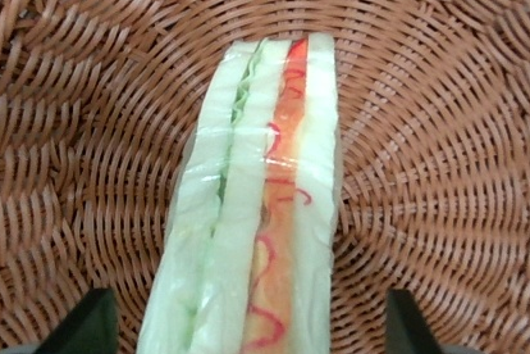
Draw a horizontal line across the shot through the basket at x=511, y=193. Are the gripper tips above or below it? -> below
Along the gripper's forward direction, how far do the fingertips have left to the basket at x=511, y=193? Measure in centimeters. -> 7
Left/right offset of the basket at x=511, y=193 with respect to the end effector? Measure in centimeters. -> right 12
